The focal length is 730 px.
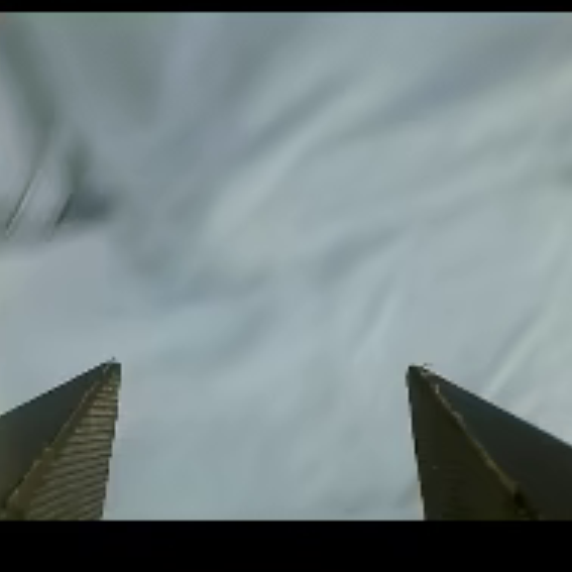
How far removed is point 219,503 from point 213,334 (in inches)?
3.08

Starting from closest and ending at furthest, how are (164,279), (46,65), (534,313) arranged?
(46,65) < (164,279) < (534,313)

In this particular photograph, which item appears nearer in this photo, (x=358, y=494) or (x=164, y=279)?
(x=164, y=279)

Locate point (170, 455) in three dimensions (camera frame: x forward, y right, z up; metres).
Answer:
(0.266, -0.042, -0.062)

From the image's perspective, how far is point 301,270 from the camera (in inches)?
9.89

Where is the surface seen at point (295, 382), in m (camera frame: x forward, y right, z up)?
(0.273, 0.003, -0.036)

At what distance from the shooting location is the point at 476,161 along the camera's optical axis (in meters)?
0.26

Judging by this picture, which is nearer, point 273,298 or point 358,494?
point 273,298

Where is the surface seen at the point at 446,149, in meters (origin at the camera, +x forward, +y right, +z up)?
(0.252, 0.055, 0.047)

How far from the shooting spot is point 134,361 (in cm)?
24.1

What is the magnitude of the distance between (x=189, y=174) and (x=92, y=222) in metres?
0.03

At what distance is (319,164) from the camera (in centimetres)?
23.5

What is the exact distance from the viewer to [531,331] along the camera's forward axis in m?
0.31

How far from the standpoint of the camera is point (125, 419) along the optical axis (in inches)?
9.85

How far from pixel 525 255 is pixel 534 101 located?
63 mm

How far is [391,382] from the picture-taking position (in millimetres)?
293

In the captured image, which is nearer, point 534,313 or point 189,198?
point 189,198

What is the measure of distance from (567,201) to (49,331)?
19.9cm

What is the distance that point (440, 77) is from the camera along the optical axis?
0.24 meters

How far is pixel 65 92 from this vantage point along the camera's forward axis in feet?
0.64

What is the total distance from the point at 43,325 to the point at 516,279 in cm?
18.3

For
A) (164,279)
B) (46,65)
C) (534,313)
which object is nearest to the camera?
(46,65)

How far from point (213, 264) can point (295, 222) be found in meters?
0.03
